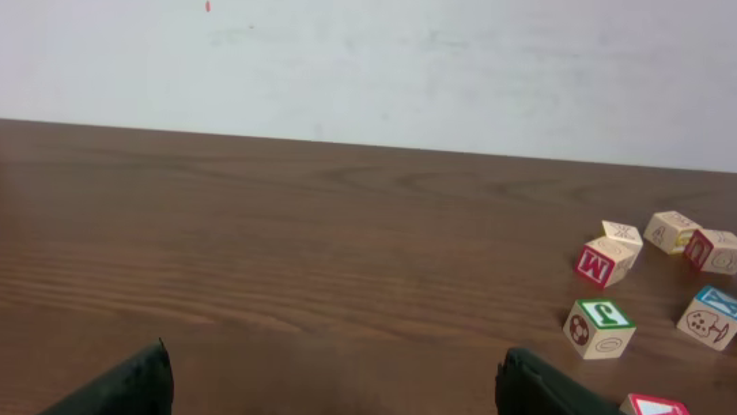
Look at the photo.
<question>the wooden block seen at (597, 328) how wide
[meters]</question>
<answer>Around 0.044 m, I'd say.</answer>
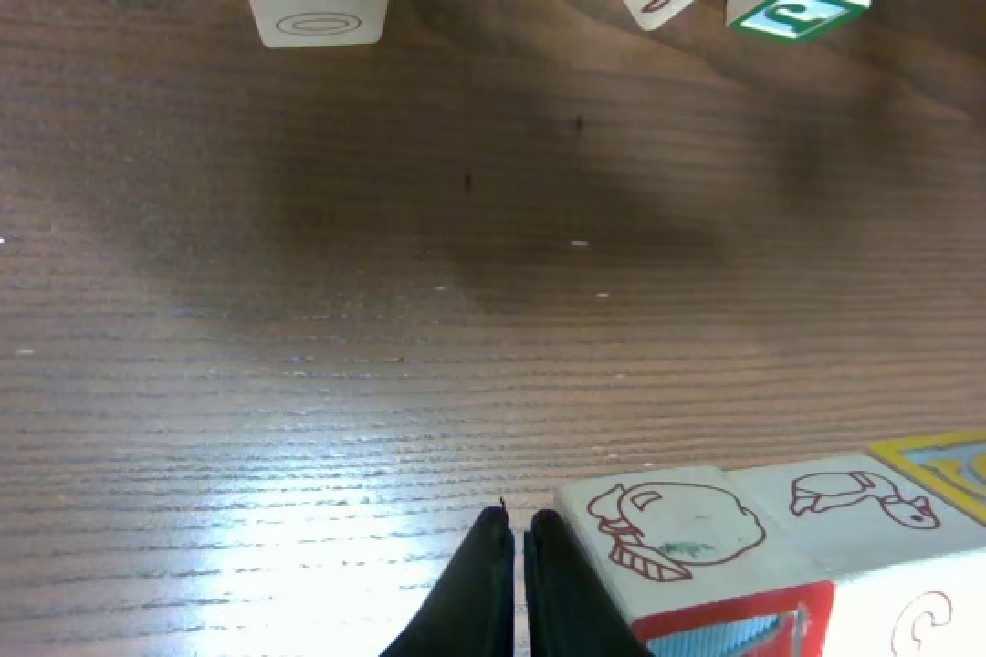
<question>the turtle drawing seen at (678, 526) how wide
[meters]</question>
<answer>Around 0.024 m, I'd say.</answer>
